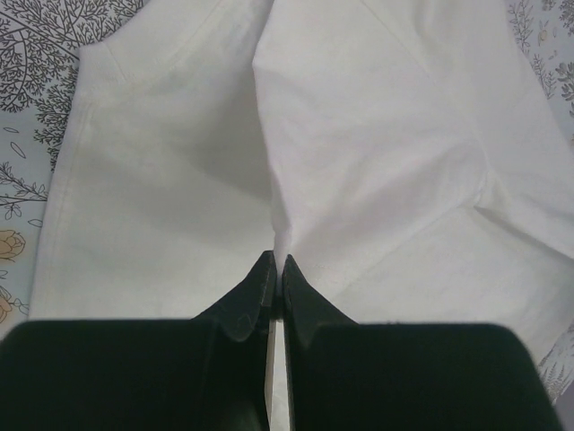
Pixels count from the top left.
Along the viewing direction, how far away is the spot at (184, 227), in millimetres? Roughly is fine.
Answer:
221 mm
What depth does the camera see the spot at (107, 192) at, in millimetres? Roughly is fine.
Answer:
195 mm
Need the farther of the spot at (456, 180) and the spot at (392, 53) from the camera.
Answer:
the spot at (456, 180)
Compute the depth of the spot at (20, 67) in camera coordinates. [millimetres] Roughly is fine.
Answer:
162 mm
